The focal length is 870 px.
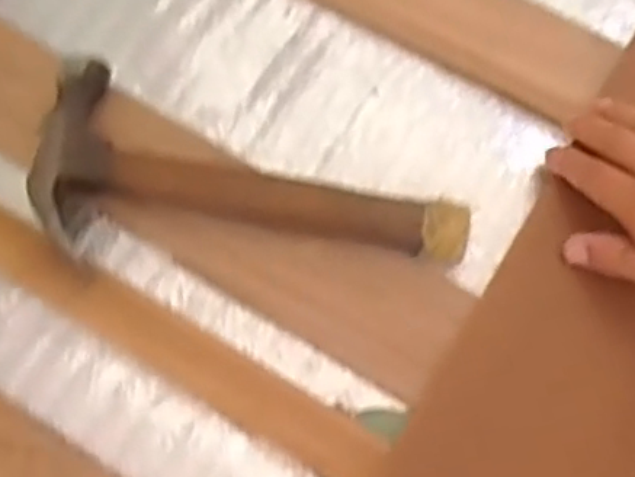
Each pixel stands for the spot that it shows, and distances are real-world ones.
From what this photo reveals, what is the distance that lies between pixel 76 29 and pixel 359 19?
0.667ft

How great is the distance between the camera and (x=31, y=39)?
61.3 centimetres

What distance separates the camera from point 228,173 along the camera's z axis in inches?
21.49

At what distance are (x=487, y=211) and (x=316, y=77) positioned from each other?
5.97 inches

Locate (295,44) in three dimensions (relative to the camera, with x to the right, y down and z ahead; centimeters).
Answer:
(-1.6, -13.9, 62.3)

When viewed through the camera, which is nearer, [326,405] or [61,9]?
[326,405]

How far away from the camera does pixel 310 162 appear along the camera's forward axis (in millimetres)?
582

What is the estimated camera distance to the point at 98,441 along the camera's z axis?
50.8 centimetres

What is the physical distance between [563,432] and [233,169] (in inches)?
9.90

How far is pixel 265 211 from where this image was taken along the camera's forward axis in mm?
544

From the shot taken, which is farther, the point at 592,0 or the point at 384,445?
the point at 592,0

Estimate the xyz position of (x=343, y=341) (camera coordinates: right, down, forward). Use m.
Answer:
(0.016, 0.063, 0.537)

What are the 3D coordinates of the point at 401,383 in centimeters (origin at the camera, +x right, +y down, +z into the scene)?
(5.1, 8.7, 52.8)

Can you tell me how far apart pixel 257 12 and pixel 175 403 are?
0.288 m

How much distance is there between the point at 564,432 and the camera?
1.651ft

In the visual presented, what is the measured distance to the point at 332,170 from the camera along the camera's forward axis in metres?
0.580

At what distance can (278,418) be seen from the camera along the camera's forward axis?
0.517 metres

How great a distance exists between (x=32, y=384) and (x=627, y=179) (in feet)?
1.222

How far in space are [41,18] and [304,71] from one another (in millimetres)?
194

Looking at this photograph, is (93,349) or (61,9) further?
(61,9)

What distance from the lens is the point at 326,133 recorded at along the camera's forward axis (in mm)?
591
